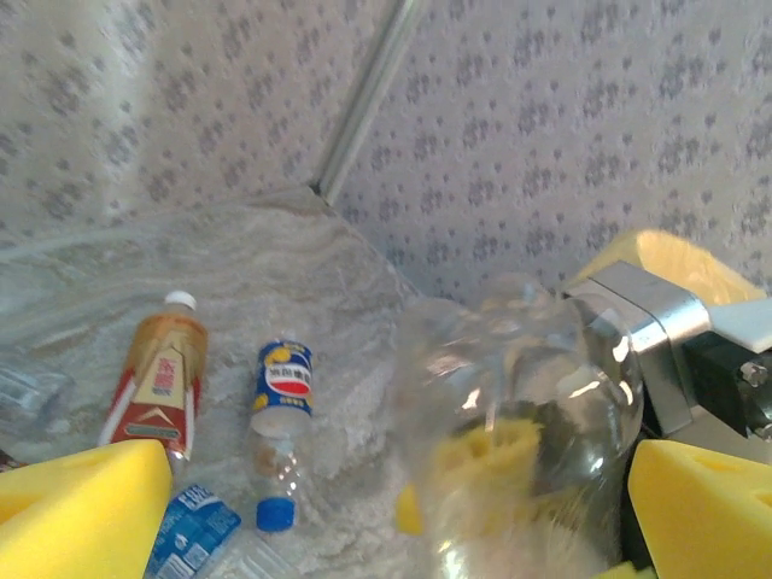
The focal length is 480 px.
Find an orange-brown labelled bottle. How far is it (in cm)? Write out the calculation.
Position in the image: (157, 397)
Opposite edges: (124, 364), (200, 391)
Size in the image = √((200 − 124)² + (391 − 364)²) = 81 px
True size ≈ 6.6 cm
Distance = focal length × true size ÷ size in the image = 480 × 6.6 ÷ 81 = 39.1 cm
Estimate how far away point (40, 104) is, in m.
0.42
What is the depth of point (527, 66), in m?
0.62
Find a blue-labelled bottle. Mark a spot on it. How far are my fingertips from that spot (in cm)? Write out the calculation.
Where the fingertips would meet: at (398, 468), depth ≈ 9.3 cm
Blue-labelled bottle: at (278, 437), depth ≈ 45.2 cm
Ahead = object depth − fingertip depth = 45.2 − 9.3 = 35.9 cm
Right of the fingertips ≈ -11.0 cm
Down from the fingertips ≈ 10.6 cm
Straight-line distance = √(ahead² + right² + down²) = √(35.9² + (-11.0)² + 10.6²) = 39.0 cm
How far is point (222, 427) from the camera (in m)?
0.45
